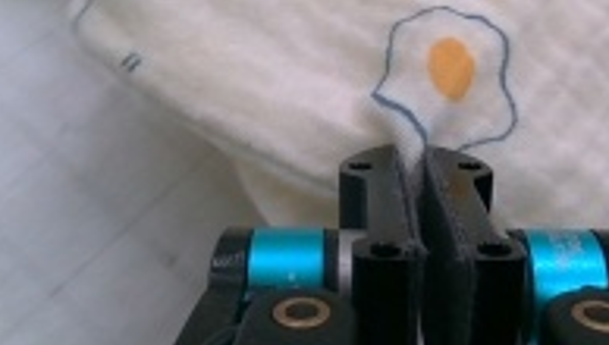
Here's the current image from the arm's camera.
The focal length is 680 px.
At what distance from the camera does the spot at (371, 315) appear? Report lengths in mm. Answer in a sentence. The spot at (371, 315) is at a depth of 79 mm.
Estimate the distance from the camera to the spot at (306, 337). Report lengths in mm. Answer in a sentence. The range from the camera to the spot at (306, 337) is 67 mm.
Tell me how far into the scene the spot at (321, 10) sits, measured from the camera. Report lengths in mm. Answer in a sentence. The distance from the camera to the spot at (321, 10) is 135 mm.
